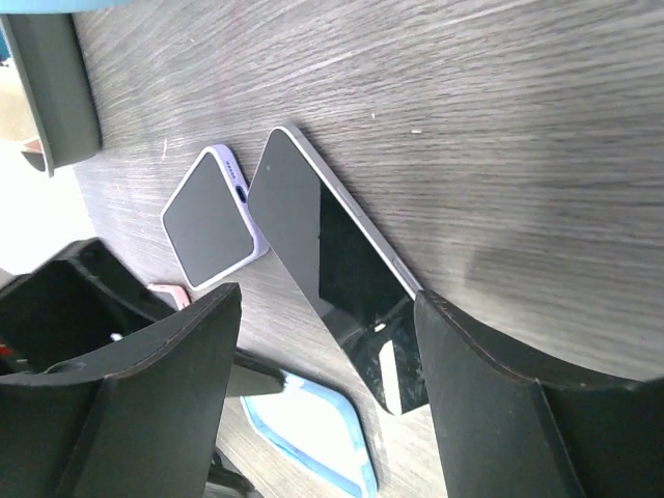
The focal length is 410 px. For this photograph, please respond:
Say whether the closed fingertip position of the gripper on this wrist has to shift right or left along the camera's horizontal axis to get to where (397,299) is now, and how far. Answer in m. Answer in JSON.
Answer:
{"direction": "right", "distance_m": 0.030}

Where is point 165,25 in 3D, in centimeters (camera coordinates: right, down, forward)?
(-11.1, -14.7, 26.6)

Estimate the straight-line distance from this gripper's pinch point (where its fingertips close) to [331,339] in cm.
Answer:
9.3

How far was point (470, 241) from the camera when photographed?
146mm

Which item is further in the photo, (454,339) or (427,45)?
(427,45)

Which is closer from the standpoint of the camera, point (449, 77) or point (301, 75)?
point (449, 77)

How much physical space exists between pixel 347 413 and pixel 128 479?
0.577 feet

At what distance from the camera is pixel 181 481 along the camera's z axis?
0.309ft

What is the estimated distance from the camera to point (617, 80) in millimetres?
100

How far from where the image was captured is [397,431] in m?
0.216

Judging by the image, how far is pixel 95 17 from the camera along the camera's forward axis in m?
0.355

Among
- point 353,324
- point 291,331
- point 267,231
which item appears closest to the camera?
point 353,324

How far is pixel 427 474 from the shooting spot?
20.8 centimetres

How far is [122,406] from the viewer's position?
6.8 cm

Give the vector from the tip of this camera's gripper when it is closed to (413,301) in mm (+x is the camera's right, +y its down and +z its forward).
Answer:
(35, 4, 17)

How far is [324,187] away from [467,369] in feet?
0.370

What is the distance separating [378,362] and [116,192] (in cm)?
42.4

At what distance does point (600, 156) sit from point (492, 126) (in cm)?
3.2

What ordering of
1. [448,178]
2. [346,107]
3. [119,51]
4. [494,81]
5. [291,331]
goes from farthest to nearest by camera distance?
1. [119,51]
2. [291,331]
3. [346,107]
4. [448,178]
5. [494,81]

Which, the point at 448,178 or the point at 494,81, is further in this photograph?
the point at 448,178

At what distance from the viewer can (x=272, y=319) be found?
0.930ft

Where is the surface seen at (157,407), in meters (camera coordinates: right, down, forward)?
(-0.035, 0.032, 0.081)

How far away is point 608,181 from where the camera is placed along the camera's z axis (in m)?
0.108

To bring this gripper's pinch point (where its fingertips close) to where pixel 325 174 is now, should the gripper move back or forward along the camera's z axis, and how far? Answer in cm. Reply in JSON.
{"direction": "forward", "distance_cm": 3.4}

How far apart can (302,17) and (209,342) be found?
0.140 m

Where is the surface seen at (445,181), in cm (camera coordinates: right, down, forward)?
(4.0, -2.4, 14.5)

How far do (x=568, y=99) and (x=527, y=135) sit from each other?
1.4 cm
